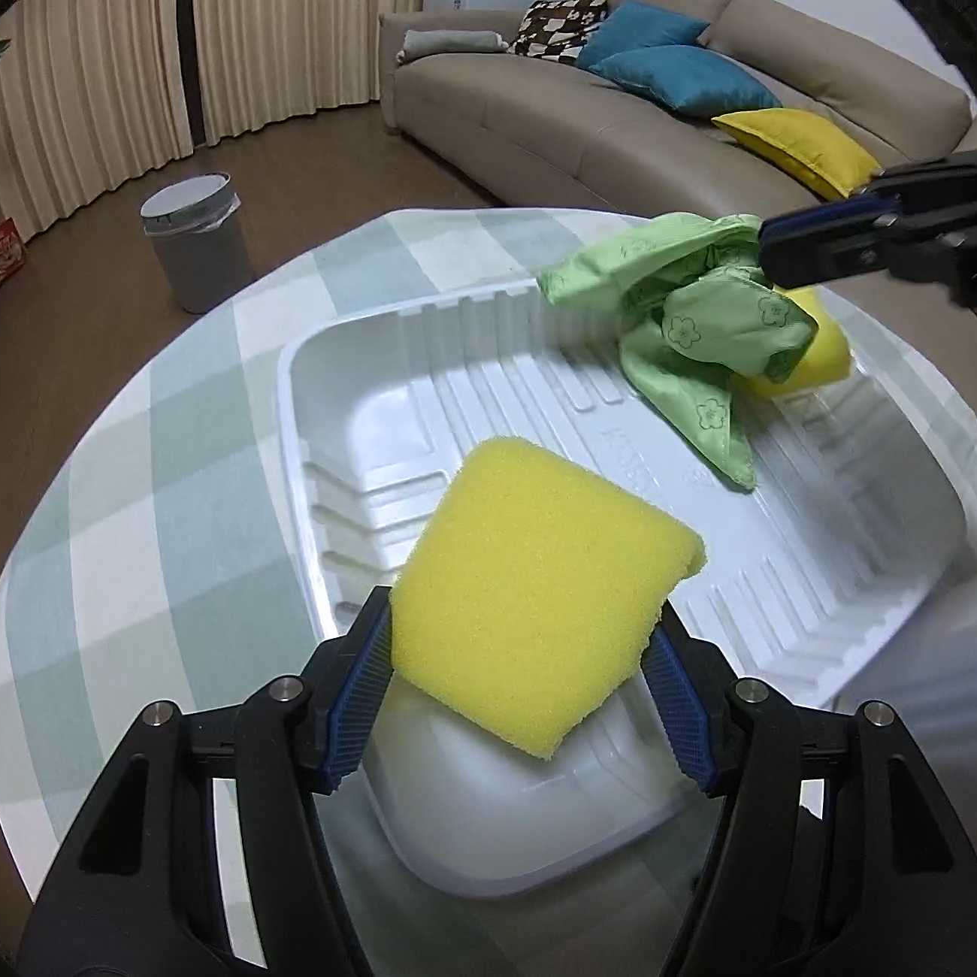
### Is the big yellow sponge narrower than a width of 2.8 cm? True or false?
false

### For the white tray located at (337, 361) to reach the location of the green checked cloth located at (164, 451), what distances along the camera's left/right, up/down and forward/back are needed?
left by 8.4 cm, then down by 3.4 cm, then back by 0.6 cm

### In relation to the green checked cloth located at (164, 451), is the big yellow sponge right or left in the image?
right

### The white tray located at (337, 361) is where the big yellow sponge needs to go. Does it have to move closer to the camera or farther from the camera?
farther

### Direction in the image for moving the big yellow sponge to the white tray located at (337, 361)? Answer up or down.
up

